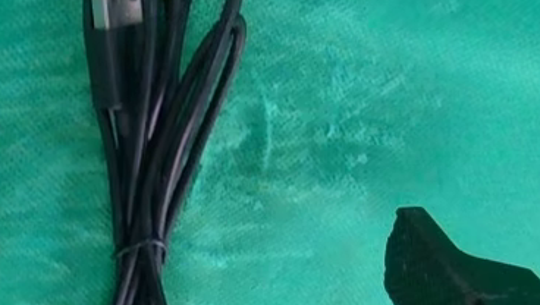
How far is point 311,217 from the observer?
0.670 feet

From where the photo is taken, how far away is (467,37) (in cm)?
20.7

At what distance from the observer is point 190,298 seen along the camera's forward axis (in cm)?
19.6

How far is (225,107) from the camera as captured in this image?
0.606ft

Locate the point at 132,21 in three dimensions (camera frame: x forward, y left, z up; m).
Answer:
(0.167, 0.036, 0.035)

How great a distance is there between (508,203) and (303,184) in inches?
2.83

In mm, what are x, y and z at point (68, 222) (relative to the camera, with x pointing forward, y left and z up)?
(178, 58, -20)

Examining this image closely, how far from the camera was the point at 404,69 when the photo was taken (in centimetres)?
20.3

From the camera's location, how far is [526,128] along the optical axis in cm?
22.1

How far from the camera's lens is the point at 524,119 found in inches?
8.66

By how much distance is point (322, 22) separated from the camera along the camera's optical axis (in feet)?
0.627

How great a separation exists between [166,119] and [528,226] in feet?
0.427

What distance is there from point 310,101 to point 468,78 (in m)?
0.051

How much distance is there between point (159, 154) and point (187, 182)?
13mm

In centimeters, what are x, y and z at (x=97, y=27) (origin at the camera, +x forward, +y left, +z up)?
(16.4, 4.5, 3.3)

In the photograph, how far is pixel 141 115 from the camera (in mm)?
172

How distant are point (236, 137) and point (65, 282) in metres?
0.067

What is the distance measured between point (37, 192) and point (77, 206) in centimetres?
1.2
